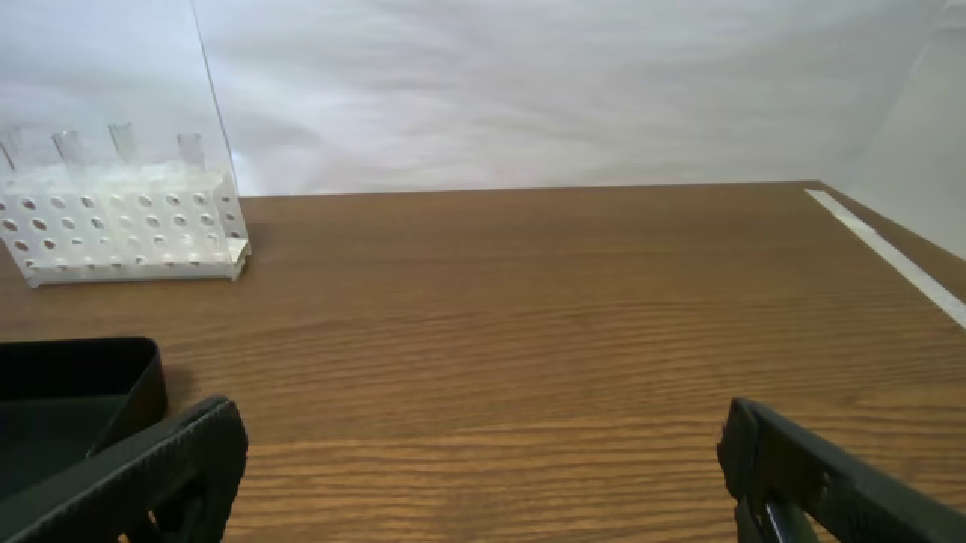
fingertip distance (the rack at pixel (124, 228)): 0.447 metres
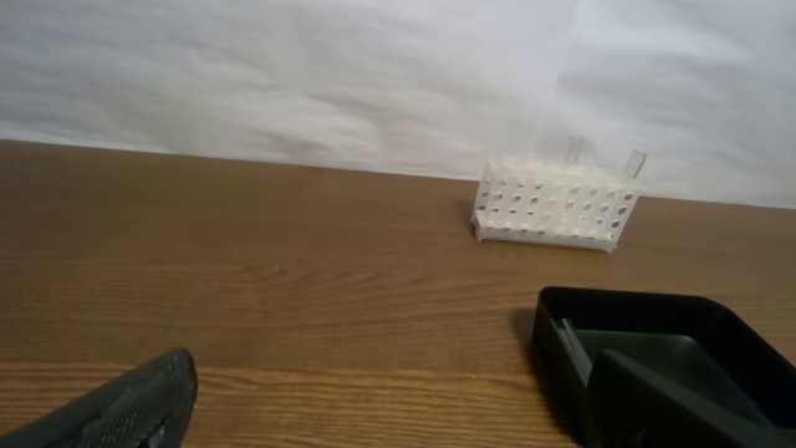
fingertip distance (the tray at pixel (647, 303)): 0.355 metres
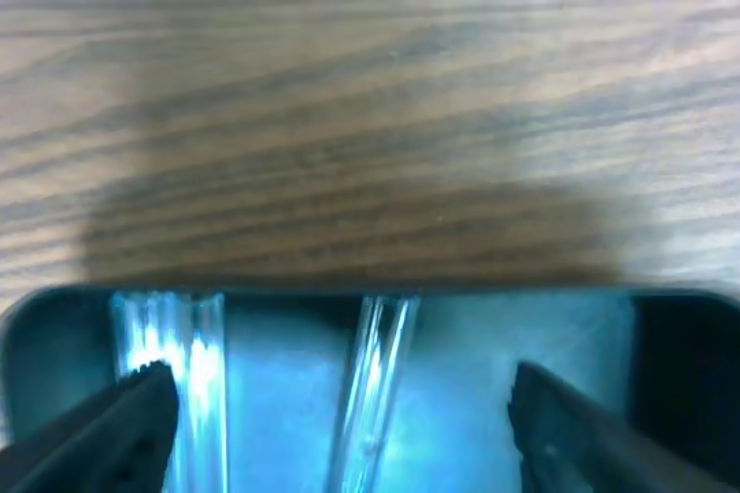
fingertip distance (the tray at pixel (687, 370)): 0.101 metres
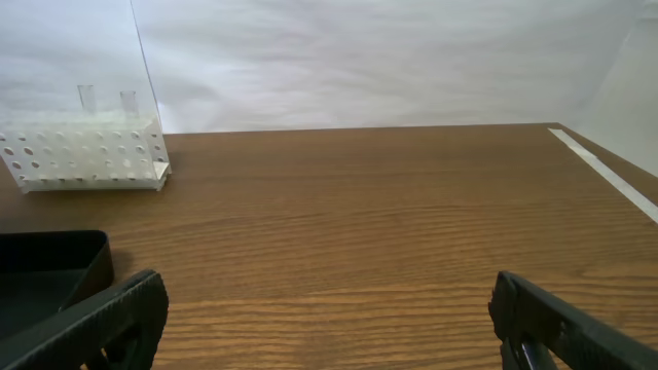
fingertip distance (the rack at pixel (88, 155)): 0.444 metres
